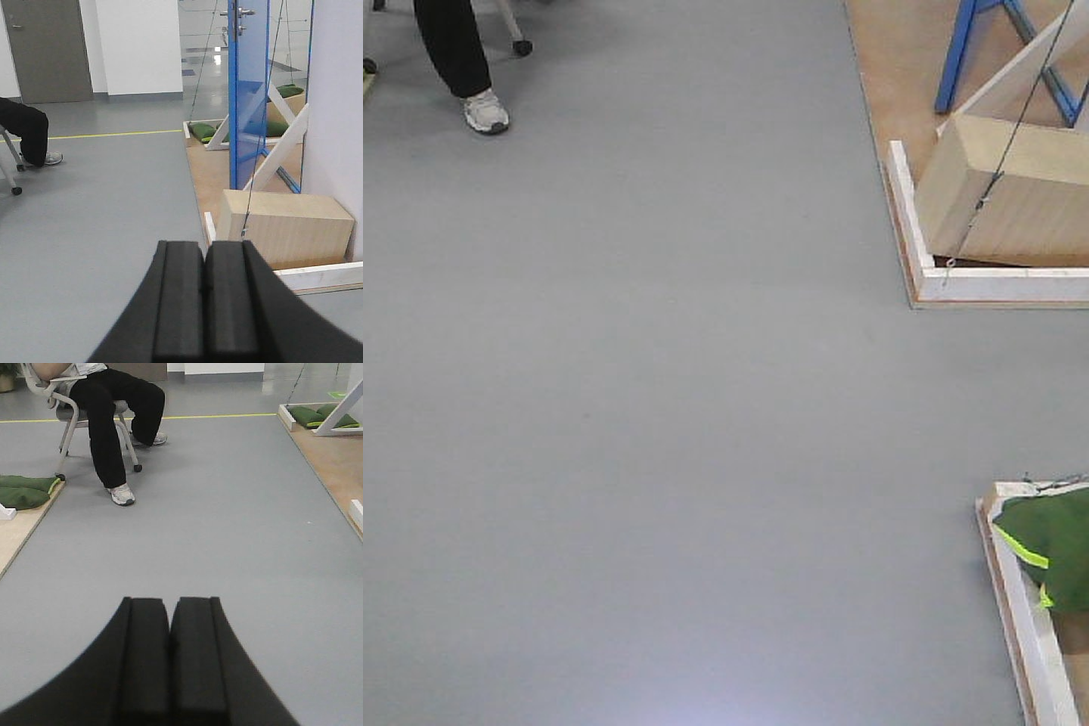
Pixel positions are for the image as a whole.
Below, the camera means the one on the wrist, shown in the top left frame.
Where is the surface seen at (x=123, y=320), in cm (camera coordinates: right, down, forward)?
(-1.3, 3.2, 8.8)

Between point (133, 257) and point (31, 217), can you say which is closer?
point (133, 257)

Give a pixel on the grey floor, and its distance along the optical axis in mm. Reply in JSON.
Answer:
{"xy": [113, 227], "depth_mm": 2032}

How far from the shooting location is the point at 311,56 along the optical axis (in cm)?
162.0

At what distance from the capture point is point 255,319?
9.1cm

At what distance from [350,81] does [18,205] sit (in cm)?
196.9

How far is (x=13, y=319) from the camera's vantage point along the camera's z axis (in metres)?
1.453

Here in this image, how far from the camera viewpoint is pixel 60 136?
370.2 centimetres

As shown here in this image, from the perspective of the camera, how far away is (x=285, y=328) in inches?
3.11

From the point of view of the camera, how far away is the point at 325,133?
164.7 centimetres

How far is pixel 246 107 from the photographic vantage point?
7.091ft

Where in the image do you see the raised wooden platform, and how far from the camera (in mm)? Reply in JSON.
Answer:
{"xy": [209, 166], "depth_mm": 2695}

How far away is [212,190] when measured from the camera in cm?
233.1

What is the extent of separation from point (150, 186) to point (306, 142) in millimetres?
1057

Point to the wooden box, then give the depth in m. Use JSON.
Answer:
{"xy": [279, 227], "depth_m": 1.421}

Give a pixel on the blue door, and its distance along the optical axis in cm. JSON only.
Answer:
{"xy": [250, 112], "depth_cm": 227.0}

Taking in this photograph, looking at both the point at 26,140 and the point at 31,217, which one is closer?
the point at 31,217

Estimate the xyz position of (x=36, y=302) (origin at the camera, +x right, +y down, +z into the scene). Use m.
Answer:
(-0.567, 0.475, 1.529)

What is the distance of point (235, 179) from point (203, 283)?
203.1 cm

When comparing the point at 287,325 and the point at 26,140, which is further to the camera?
the point at 26,140

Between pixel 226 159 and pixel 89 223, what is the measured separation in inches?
45.75
